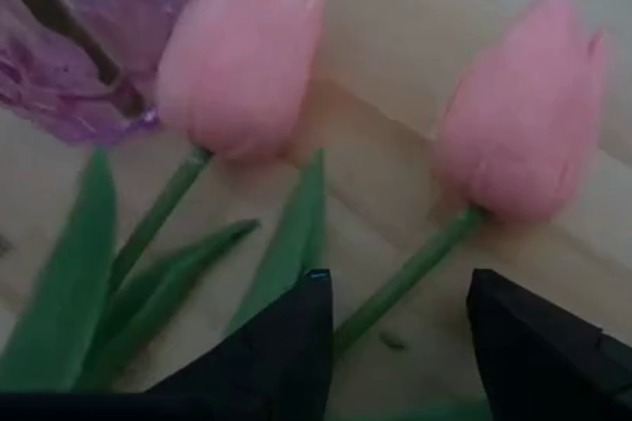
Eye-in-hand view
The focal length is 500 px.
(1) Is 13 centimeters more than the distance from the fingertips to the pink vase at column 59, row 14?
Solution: yep
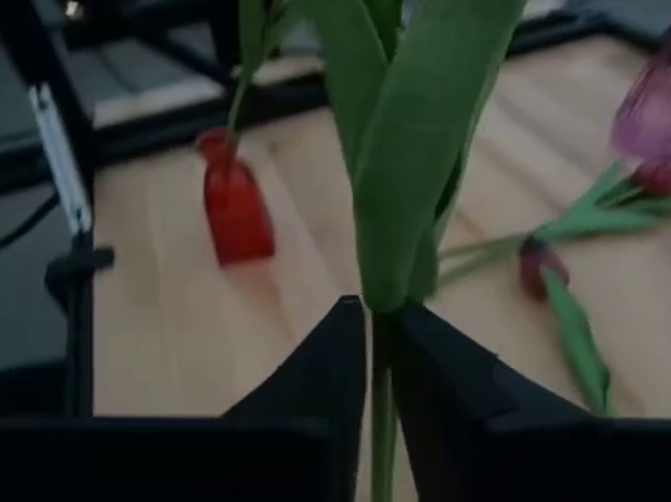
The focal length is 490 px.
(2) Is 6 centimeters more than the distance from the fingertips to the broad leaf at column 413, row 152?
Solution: yep
